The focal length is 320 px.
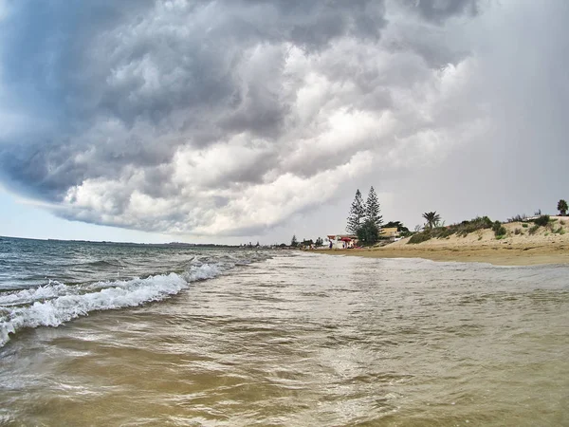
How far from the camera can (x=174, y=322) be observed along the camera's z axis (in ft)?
21.2

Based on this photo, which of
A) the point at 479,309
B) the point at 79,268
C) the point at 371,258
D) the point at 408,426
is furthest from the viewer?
the point at 371,258

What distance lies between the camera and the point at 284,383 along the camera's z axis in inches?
131

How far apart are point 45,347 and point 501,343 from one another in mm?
6279

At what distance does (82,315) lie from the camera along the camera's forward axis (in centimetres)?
687

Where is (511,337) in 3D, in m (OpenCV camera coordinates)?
(3.16, 1.72, 4.50)

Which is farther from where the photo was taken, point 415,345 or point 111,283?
point 111,283

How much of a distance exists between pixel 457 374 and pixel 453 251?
32666mm

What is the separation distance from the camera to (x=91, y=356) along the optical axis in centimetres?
427

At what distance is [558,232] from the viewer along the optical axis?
92.4 feet

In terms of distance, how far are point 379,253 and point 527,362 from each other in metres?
45.2

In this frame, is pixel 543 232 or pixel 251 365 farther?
pixel 543 232

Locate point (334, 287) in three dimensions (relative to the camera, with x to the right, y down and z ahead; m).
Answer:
(1.76, 2.63, 11.41)

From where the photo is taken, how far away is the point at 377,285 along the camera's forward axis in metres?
11.8

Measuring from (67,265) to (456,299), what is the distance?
2110cm

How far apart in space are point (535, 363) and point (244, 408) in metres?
3.07

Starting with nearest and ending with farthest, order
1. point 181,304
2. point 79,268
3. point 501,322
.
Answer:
point 501,322 < point 181,304 < point 79,268

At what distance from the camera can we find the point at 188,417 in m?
2.64

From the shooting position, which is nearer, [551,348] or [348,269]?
[551,348]

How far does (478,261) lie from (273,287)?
58.3 ft

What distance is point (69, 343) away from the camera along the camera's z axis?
16.0ft

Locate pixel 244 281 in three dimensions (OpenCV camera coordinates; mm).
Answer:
(-1804, 3035, 14484)

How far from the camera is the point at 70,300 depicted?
743cm
